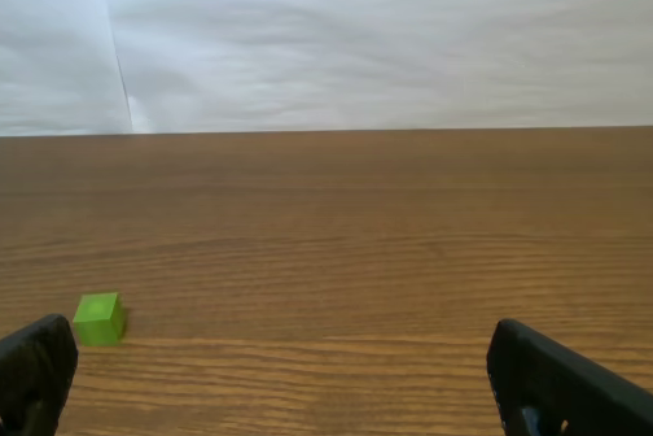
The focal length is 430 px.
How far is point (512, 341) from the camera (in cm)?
8.9
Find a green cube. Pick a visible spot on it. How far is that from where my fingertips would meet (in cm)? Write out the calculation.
Where the fingertips would meet: pixel (280, 341), depth ≈ 9.9 cm
Green cube: pixel (101, 314), depth ≈ 29.8 cm
Forward = object depth − fingertip depth = 29.8 − 9.9 = 19.9 cm
Right of the fingertips ≈ -12.5 cm
Down from the fingertips ≈ 4.2 cm
Straight-line distance = √(forward² + right² + down²) = √(19.9² + (-12.5)² + 4.2²) = 23.9 cm
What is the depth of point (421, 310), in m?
0.33
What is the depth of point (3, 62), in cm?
59.3
